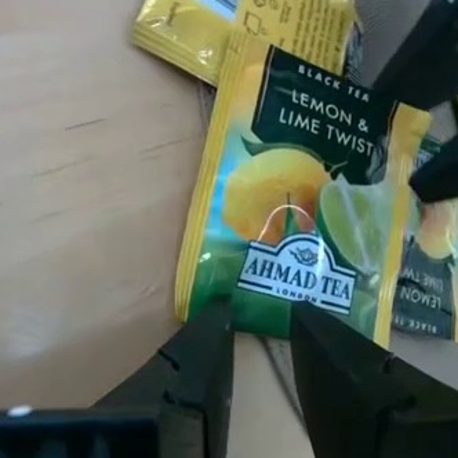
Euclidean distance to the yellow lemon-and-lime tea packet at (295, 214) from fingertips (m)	0.03
